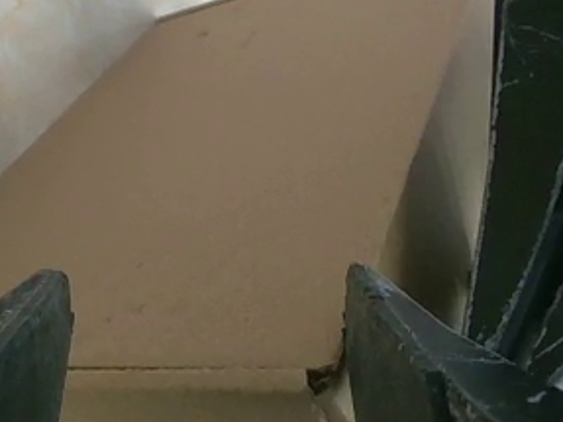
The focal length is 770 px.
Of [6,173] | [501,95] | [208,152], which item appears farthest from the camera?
[6,173]

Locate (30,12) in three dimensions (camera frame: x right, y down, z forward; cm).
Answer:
(-11.2, -8.8, 32.9)

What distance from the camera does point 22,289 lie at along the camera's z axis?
0.128m

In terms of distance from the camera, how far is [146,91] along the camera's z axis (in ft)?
1.039

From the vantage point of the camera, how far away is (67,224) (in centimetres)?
24.2

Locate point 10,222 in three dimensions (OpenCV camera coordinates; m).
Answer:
(-0.095, 0.004, 0.261)

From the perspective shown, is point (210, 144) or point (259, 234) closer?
point (259, 234)

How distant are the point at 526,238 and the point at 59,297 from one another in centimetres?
9.3

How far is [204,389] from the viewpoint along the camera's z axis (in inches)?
6.21

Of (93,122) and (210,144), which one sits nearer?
(210,144)

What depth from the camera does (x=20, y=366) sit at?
0.108m

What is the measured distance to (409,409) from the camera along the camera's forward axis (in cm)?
10.2

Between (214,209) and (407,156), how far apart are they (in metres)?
0.054

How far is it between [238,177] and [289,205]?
0.028m

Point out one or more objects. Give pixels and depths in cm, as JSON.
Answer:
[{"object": "box", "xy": [226, 167], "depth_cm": 22.8}]

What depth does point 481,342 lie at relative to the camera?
0.158m

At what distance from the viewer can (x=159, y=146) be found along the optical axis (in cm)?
26.4
